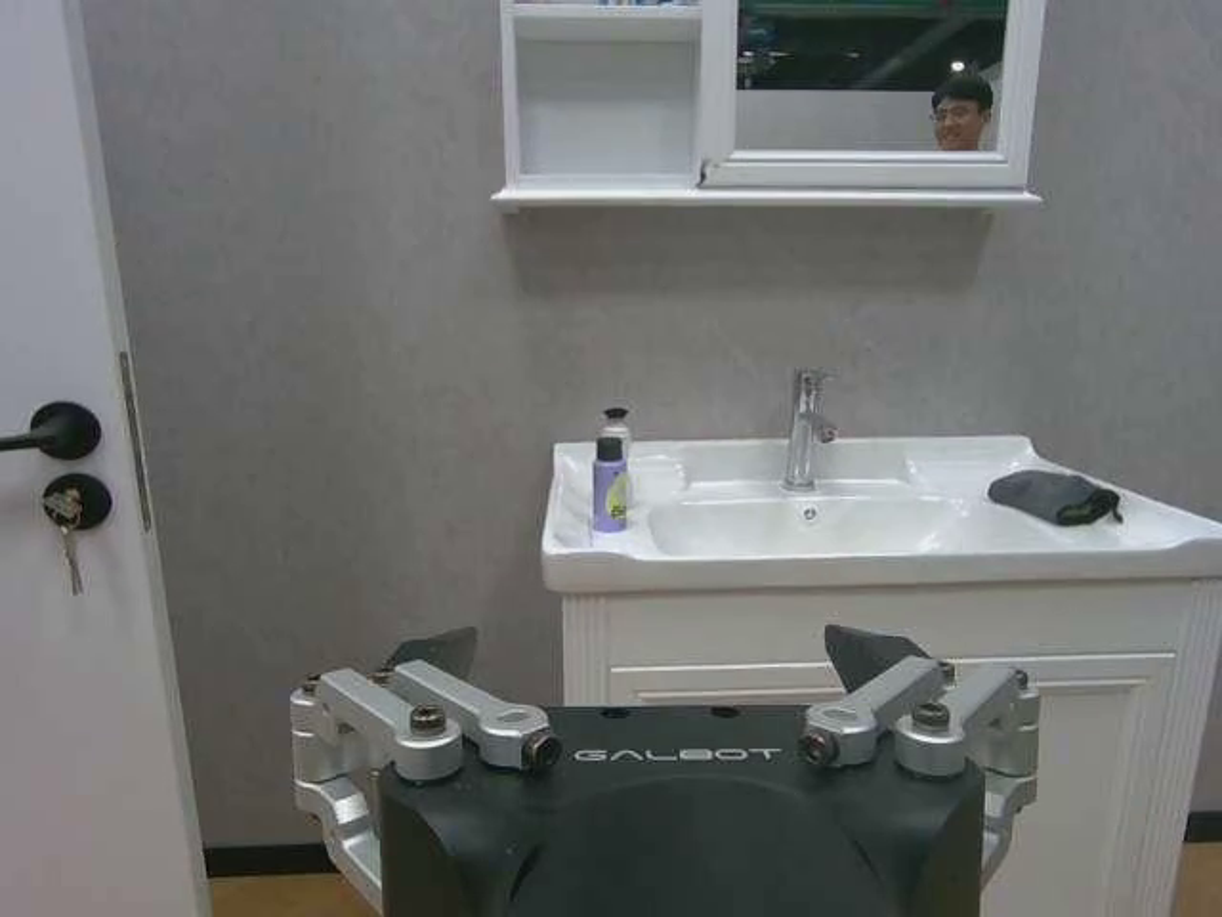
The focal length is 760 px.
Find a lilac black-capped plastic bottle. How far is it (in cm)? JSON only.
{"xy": [608, 463], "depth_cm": 89.3}
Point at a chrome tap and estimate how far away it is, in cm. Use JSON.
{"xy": [812, 428], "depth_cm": 107.8}
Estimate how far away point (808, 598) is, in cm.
75.9
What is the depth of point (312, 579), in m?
1.144
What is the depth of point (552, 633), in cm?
118.5
